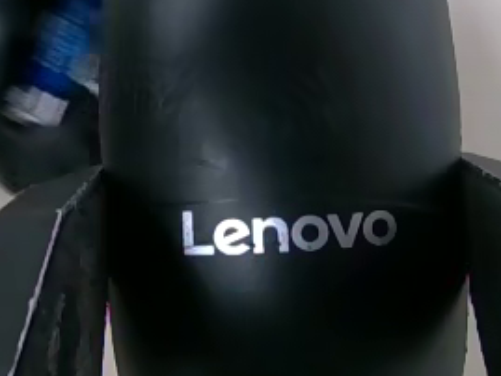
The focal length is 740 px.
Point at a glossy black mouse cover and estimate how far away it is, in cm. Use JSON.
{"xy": [280, 110], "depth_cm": 8.9}
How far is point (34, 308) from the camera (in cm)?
6.3
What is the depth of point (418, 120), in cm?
9.2
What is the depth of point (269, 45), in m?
0.092
